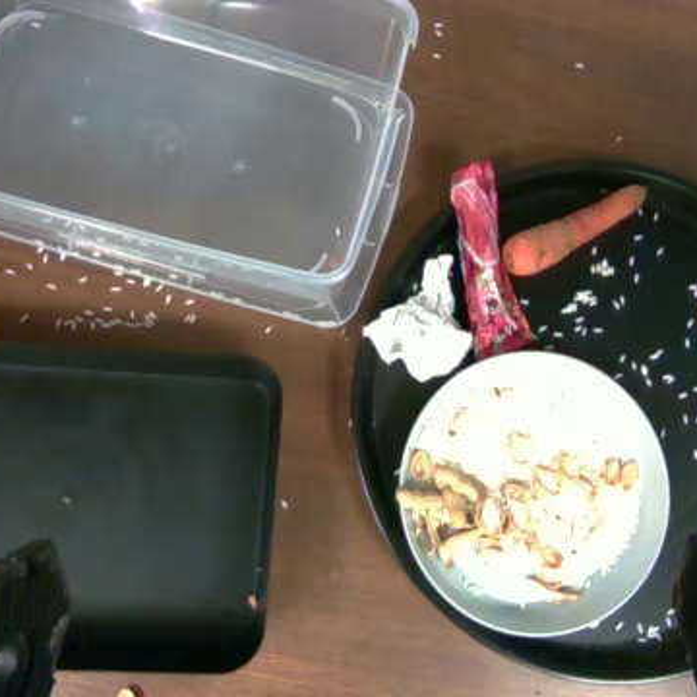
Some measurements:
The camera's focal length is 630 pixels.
1. Which half of the photo, left or right, would you crop off to keep the red crinkled wrapper? Answer in JSON.
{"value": "left"}
2. In a right-to-left scan of the image, is the red crinkled wrapper met before or after the midpoint? Answer in JSON.
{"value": "before"}
